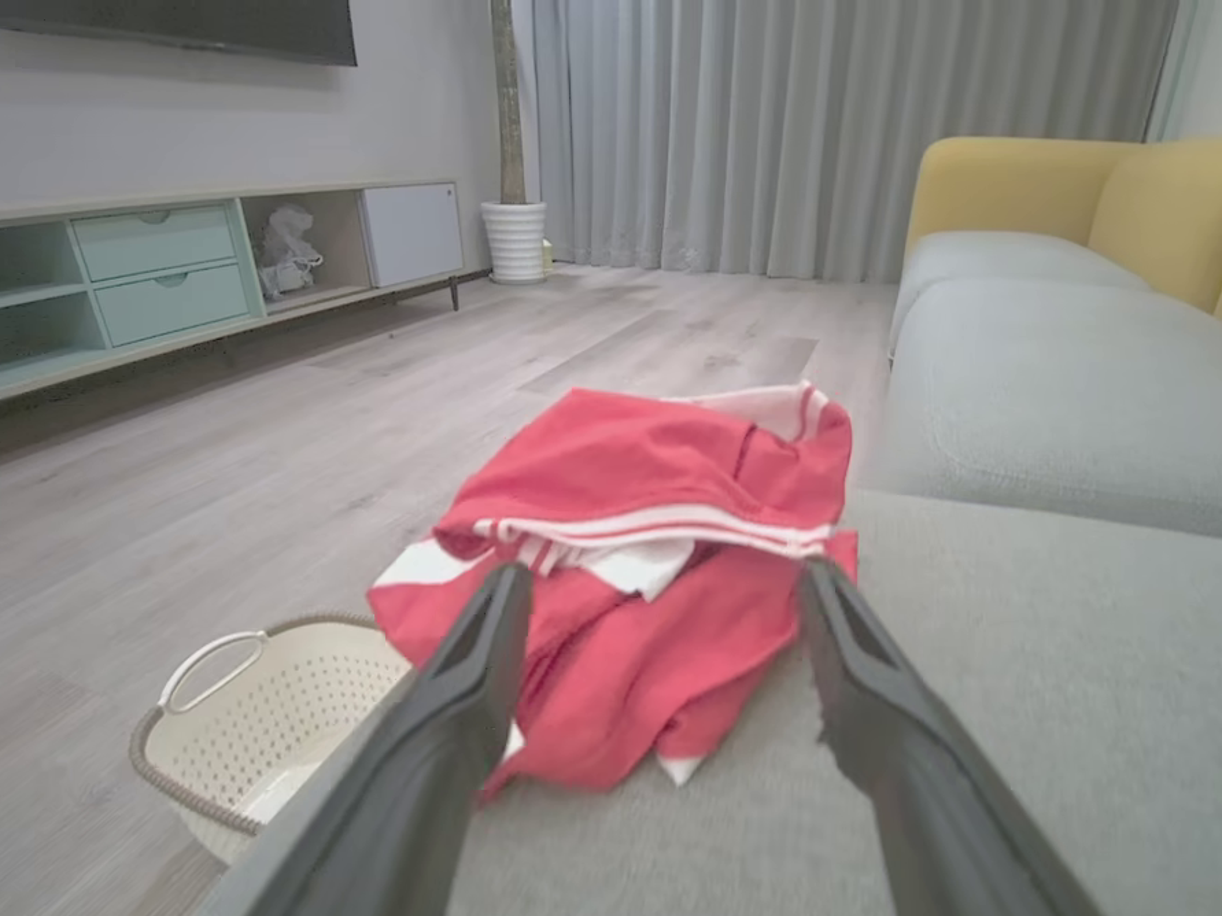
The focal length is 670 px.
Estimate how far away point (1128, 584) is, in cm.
37.0
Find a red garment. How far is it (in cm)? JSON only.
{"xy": [656, 498], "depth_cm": 29.4}
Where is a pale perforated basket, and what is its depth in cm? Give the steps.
Location: (229, 745)
Edges: (172, 802), (343, 614)
Span in the image = √((343 − 172)² + (802 − 614)²) = 254 px
Physical span ≈ 24.0 cm
Distance = focal length × physical span ÷ span in the image = 670 × 24.0 ÷ 254 = 63.3 cm
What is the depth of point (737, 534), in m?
0.289
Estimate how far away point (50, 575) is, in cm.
104.8
